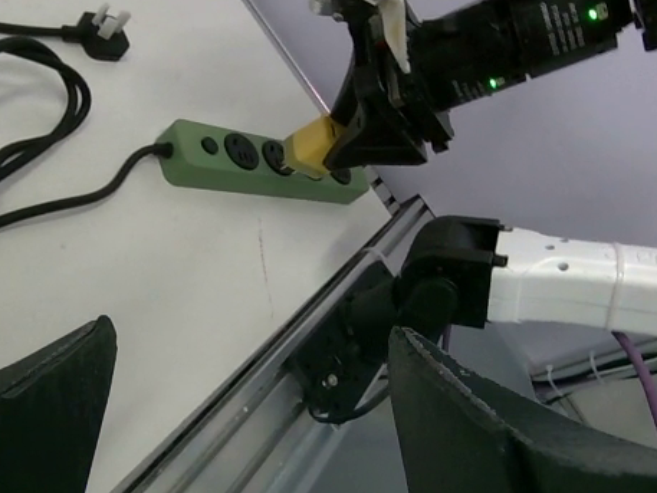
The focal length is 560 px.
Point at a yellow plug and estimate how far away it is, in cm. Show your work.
Position in the image: (308, 147)
Endpoints: (302, 171), (322, 115)
Apparent size = √((322 − 302)² + (171 − 115)²) = 59 px
Actual size ≈ 4.5 cm
Depth = focal length × actual size / apparent size = 560 × 4.5 / 59 = 42.7 cm
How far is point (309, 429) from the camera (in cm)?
43.6
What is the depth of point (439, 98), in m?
0.351
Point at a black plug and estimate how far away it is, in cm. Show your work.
Position in the image: (97, 32)
Endpoints: (62, 31), (124, 33)
Apparent size = √((124 − 62)² + (33 − 31)²) = 62 px
Actual size ≈ 4.9 cm
Depth = focal length × actual size / apparent size = 560 × 4.9 / 62 = 44.3 cm
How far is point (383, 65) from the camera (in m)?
0.334
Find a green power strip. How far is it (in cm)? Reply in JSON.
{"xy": [219, 158], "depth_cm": 46.1}
